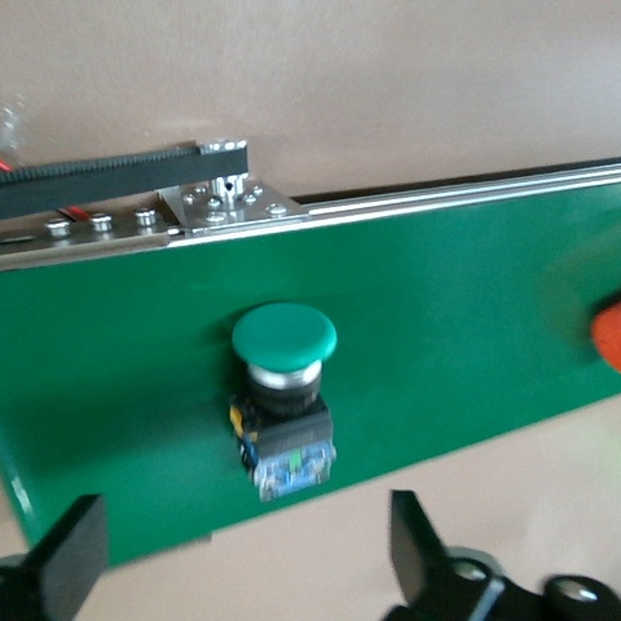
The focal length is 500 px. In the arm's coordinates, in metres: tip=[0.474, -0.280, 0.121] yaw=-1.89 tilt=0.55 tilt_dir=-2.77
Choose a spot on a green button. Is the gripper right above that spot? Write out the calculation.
Green button: pixel (281, 395)
Going straight down, the gripper lands at: (208, 407)
Gap right in the image ≈ 0.026 m
Gap up in the image ≈ 0.012 m
Image right, in the arm's axes = (cos(yaw), sin(yaw)) = (cos(-1.89), sin(-1.89)) = (-0.314, -0.949)
Image up, in the arm's axes = (-sin(yaw), cos(yaw)) = (0.949, -0.314)
Move = gap right × image right + gap up × image up = 0.026 × (-0.314, -0.949) + 0.012 × (0.949, -0.314) = (0.003, -0.028) m
New position = tip + move = (0.474, -0.280) + (0.003, -0.028) = (0.477, -0.308) m
Distance to move = √(0.003² + (-0.028)²) = 0.028 m
Lined up (within 0.02 m)? 0.028 ≥ 0.02, so no
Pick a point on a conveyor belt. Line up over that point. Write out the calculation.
Conveyor belt: pixel (485, 312)
Going straight down, the gripper lands at: (208, 407)
Gap right in the image ≈ 0.140 m
Gap up in the image ≈ 0.015 m
Image right, in the arm's axes = (cos(yaw), sin(yaw)) = (cos(-1.89), sin(-1.89)) = (-0.314, -0.949)
Image up, in the arm's axes = (-sin(yaw), cos(yaw)) = (0.949, -0.314)
Move = gap right × image right + gap up × image up = 0.140 × (-0.314, -0.949) + 0.015 × (0.949, -0.314) = (-0.030, -0.138) m
New position = tip + move = (0.474, -0.280) + (-0.030, -0.138) = (0.444, -0.418) m
Distance to move = √((-0.030)² + (-0.138)²) = 0.141 m
Lined up before the move (within 0.02 m)? 0.141 ≥ 0.02, so no
